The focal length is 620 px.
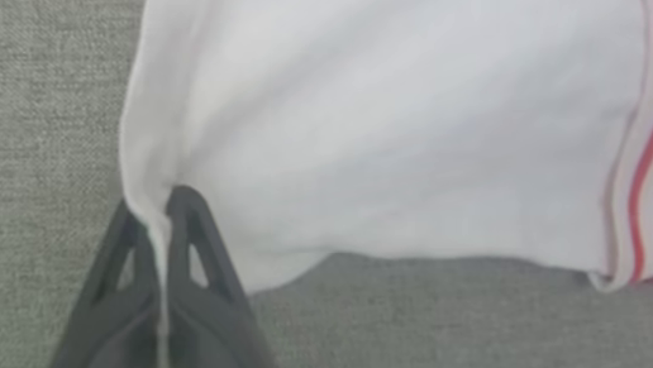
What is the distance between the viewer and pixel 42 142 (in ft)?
0.410

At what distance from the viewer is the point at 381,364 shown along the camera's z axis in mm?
144

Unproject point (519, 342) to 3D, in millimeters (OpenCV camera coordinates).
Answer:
(43, 36, 154)

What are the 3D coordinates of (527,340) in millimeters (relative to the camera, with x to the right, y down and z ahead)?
(44, 36, 155)

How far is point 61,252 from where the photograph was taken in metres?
0.124

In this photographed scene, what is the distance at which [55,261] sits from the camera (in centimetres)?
12.4

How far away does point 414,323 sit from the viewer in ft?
0.482

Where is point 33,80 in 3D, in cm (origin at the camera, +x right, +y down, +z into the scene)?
(-6.4, -2.3, 12.6)

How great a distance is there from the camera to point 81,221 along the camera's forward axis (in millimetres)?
126

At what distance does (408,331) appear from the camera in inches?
5.75

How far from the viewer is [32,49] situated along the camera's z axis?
0.126m

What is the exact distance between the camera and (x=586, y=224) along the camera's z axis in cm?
15.8
